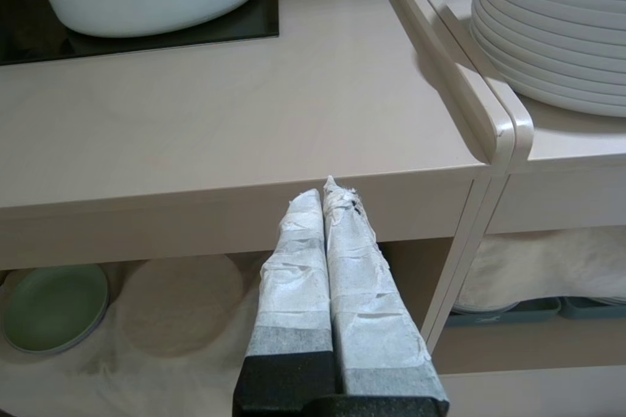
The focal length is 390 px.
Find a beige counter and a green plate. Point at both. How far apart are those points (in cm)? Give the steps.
Beige counter: at (173, 134), depth ~ 34.0 cm
Green plate: at (54, 307), depth ~ 72.6 cm
Difference across the image ~ 41.5 cm
Depth difference = 72.6 - 34.0 = 38.6 cm
Distance = sqrt(difference across the image**2 + depth difference**2) = sqrt(41.5**2 + 38.6**2) = 56.7 cm
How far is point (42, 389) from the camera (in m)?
0.668
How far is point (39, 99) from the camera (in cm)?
40.8
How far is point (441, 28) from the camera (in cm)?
37.6
